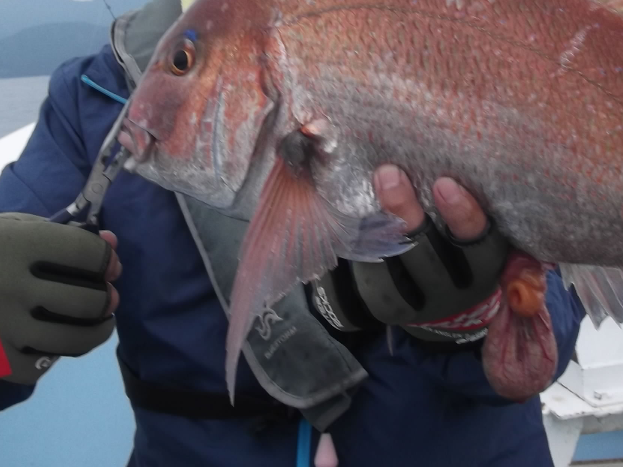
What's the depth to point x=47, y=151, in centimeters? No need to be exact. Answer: 71 cm
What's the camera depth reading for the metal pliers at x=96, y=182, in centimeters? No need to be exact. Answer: 59 cm
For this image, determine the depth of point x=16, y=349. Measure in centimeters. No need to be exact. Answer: 57 cm
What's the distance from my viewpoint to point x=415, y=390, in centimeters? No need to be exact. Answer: 67 cm
